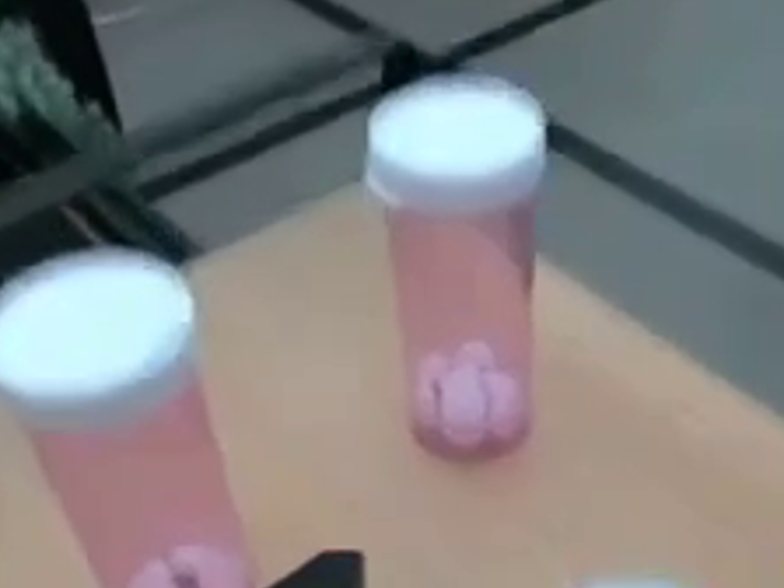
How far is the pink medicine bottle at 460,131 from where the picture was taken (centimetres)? 16.7 cm
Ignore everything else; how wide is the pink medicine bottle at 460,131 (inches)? 0.9 in
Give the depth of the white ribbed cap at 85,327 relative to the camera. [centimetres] 13.9 cm
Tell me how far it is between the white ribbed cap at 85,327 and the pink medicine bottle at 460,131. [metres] 0.062 m
